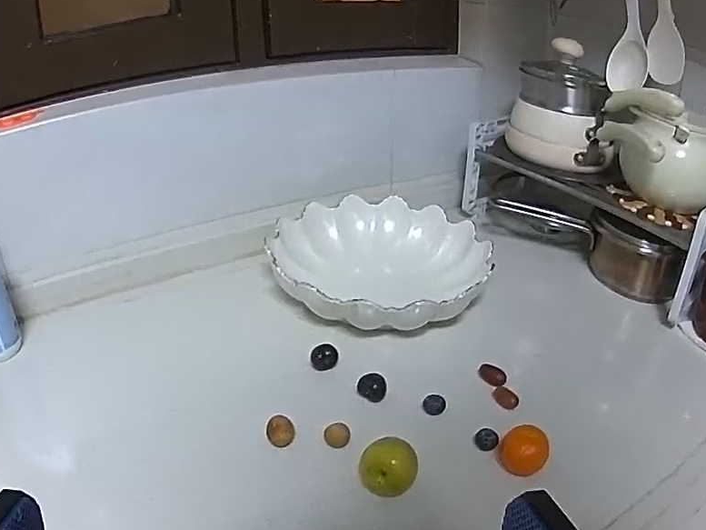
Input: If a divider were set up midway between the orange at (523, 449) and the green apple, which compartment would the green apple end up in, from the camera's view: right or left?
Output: left
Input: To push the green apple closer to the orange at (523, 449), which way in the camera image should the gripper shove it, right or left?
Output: right
